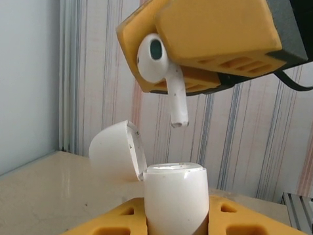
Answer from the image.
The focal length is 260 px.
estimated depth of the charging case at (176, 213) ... 0.07 m
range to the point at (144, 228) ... 0.07 m
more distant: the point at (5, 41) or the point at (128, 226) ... The point at (5, 41)
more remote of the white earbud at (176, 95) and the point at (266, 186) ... The point at (266, 186)
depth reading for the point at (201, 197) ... 0.07 m
